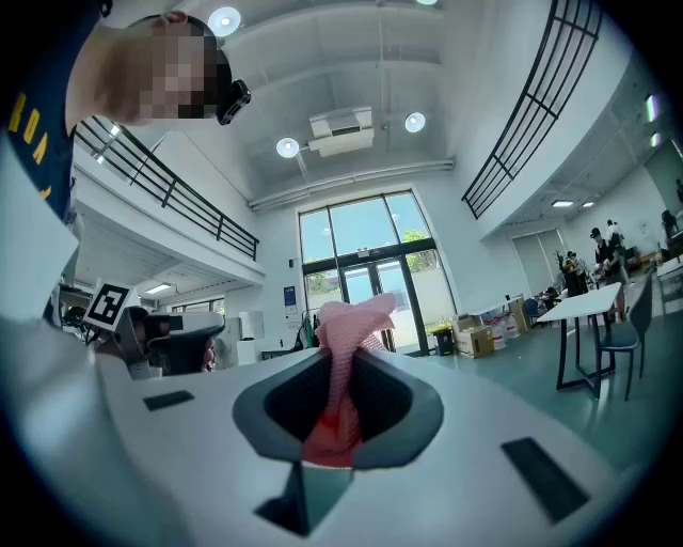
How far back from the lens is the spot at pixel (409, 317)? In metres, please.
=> 3.584 m, roughly.
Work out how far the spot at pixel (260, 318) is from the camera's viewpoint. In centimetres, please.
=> The camera is 370.2 cm from the spot at pixel (260, 318).
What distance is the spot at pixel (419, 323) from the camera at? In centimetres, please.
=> The spot at pixel (419, 323) sits about 346.3 cm away.
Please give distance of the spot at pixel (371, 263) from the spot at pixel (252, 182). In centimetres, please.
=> roughly 444.7 cm
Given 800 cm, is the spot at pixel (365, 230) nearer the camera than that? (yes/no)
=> yes
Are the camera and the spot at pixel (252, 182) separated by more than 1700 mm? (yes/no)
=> yes
